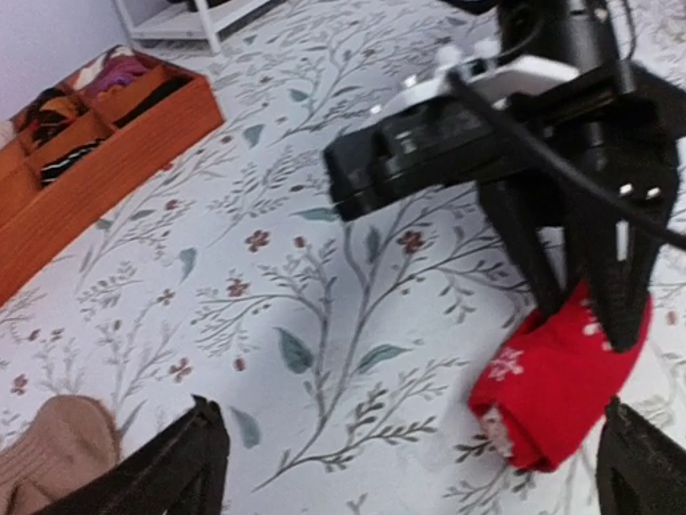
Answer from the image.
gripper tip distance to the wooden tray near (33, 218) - 332 mm
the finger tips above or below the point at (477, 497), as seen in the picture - above
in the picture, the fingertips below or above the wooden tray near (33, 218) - below
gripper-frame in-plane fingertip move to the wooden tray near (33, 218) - left: 284 mm / down: 35 mm
